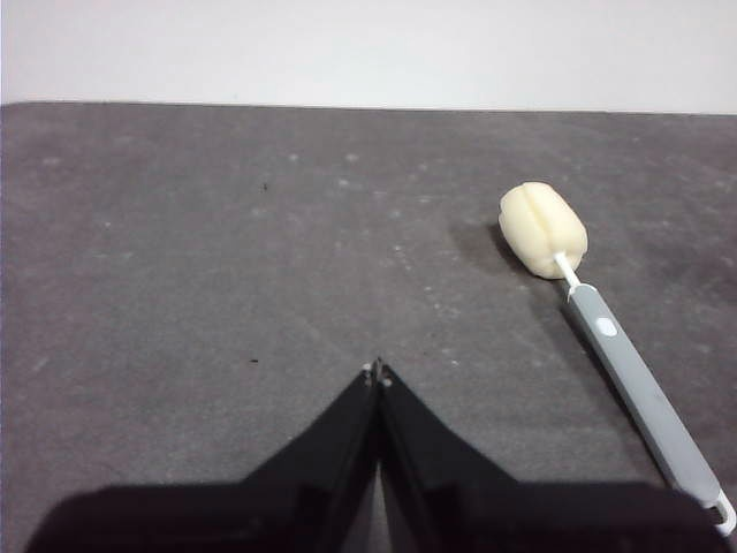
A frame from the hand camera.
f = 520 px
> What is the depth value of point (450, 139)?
about 647 mm
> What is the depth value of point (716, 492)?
about 237 mm
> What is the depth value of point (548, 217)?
about 384 mm
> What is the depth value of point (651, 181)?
about 578 mm
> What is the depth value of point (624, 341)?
about 307 mm
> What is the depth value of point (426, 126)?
about 685 mm
